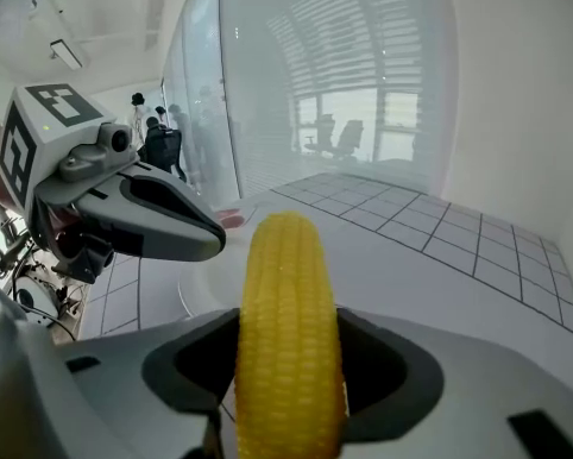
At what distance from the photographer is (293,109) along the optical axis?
556 millimetres

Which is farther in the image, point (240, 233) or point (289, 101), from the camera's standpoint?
point (289, 101)

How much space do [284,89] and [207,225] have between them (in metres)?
0.647

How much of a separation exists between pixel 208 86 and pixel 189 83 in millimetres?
624

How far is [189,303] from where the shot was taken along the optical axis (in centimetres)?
14.4

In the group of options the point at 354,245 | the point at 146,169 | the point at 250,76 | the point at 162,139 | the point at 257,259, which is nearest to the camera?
the point at 257,259

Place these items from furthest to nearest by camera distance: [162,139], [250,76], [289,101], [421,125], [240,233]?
[162,139] → [250,76] → [289,101] → [421,125] → [240,233]

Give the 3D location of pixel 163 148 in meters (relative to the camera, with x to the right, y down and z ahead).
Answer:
(-1.236, -0.808, 1.496)

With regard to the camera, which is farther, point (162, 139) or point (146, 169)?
point (162, 139)

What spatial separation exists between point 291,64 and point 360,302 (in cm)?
69.4

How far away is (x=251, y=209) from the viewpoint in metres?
0.340

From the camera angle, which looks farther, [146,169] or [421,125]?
[421,125]

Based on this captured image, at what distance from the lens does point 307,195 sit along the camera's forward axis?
37.1cm

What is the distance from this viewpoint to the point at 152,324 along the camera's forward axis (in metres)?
0.139

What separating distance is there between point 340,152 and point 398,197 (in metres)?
0.241

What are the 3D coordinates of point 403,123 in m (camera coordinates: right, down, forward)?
(0.261, -0.236, 0.319)

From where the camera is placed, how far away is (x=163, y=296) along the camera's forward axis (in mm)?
169

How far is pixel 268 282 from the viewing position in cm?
8.7

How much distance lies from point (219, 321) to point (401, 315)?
0.142 metres

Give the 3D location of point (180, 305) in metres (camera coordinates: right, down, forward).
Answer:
(-0.108, 0.077, 0.159)

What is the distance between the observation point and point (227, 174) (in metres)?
1.257

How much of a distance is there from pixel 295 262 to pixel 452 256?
21.2cm

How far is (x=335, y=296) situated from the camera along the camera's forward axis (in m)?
0.156
